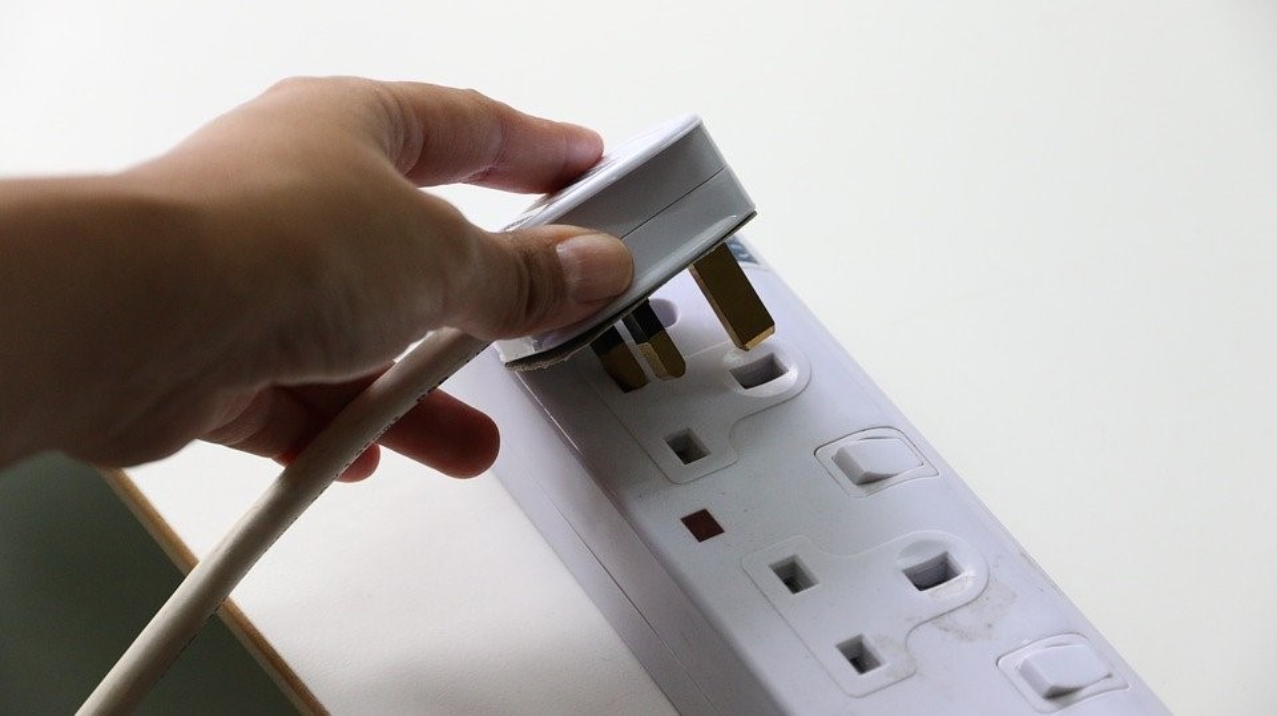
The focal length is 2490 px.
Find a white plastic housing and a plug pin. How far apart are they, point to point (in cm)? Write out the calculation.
White plastic housing: at (785, 534), depth ≈ 50.5 cm
Plug pin: at (733, 297), depth ≈ 52.7 cm
Offset across the image ≈ 5.0 cm
Depth offset = 52.7 - 50.5 = 2.2 cm
Total distance = sqrt(offset across the image^2 + depth offset^2) = sqrt(5.0^2 + 2.2^2) = 5.5 cm
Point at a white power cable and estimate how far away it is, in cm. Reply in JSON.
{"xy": [277, 513], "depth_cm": 47.8}
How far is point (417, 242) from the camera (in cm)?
44.4
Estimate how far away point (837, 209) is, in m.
0.627
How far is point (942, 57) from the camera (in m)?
0.675
